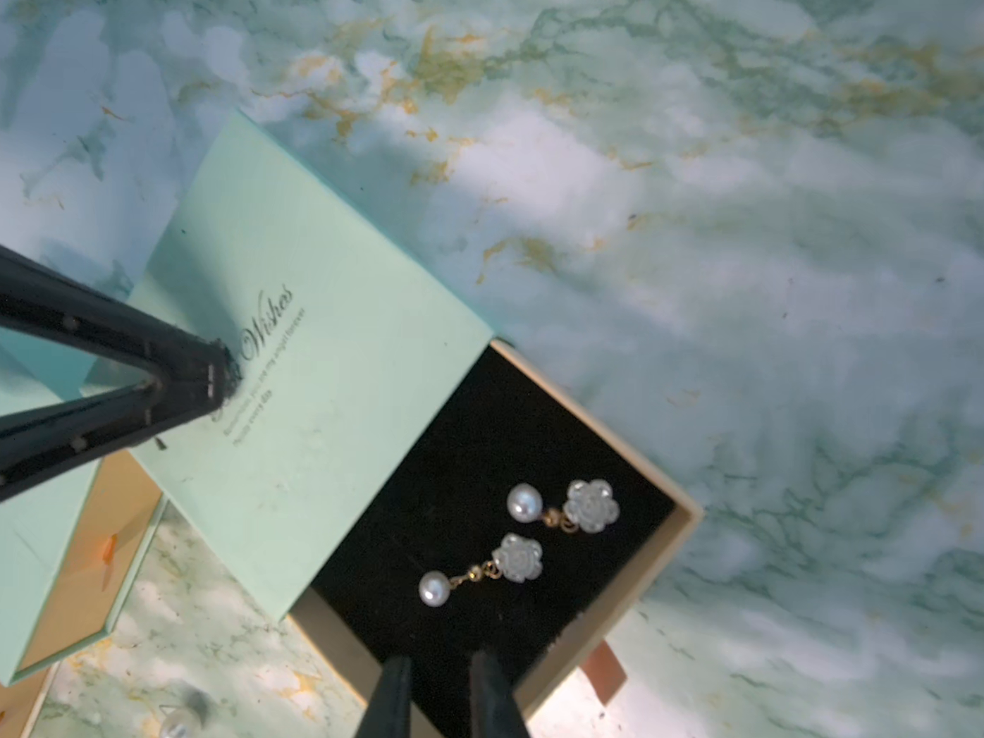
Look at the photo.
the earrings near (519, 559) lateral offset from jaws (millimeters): 22 to the right
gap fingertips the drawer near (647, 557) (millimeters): 53
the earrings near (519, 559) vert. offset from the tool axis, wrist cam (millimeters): 8 up
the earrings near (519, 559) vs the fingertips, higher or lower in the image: higher
